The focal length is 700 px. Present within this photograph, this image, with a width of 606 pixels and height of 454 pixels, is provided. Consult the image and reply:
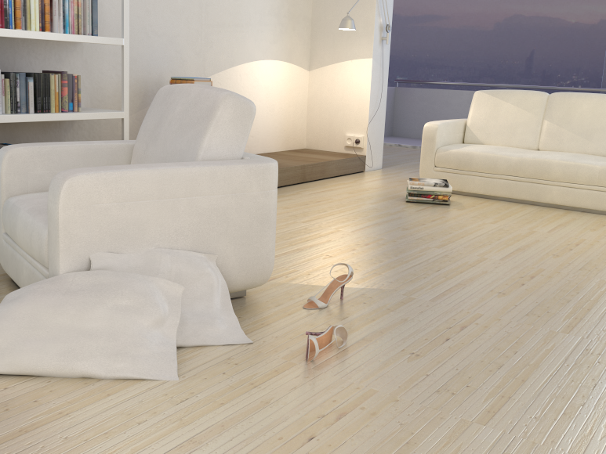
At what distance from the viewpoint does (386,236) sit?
4.12 meters

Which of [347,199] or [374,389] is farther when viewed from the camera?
[347,199]

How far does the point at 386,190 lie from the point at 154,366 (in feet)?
12.7

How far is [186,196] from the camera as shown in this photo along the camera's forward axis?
2494mm

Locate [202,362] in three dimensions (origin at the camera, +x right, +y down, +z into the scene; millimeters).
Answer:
(-322, 433, 2235)

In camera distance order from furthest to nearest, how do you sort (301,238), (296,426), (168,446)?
(301,238) > (296,426) > (168,446)

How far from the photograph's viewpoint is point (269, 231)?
2.76 meters

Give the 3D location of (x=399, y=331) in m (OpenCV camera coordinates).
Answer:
(0.35, 0.39, 2.60)

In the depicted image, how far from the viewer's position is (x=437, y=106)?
400 inches

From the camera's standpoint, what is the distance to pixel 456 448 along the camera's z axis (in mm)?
1807

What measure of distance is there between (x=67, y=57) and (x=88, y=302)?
2.91 metres

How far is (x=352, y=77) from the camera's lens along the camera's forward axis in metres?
6.70

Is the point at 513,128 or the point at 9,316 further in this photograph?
the point at 513,128

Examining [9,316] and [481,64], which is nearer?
[9,316]

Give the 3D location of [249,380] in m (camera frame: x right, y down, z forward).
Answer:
(-0.16, 0.47, 2.13)

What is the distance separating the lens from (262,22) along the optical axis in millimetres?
6211

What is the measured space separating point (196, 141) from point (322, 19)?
14.7 ft

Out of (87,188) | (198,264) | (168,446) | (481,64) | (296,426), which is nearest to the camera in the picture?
(168,446)

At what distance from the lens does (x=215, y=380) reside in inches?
83.1

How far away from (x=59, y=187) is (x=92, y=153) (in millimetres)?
852

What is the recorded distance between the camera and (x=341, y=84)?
6.78 metres

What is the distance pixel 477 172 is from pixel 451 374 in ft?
11.7

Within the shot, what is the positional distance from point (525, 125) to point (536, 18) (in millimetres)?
8139
